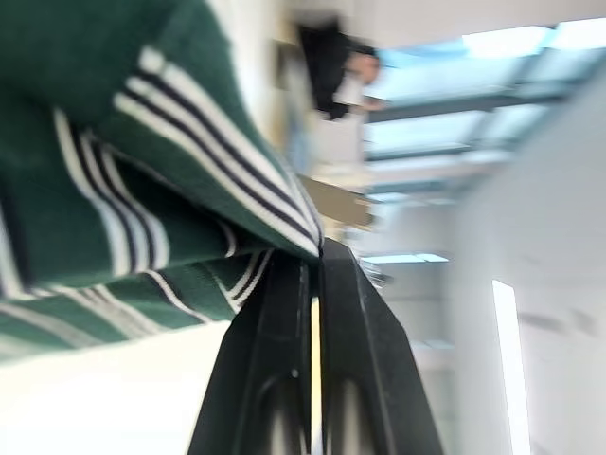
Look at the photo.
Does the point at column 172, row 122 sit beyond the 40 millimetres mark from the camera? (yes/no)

yes

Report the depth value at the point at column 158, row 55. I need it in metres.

0.064

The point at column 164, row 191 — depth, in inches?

2.8

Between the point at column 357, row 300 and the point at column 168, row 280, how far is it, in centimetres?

6.2

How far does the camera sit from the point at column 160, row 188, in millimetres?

72

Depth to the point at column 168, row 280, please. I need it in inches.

3.6

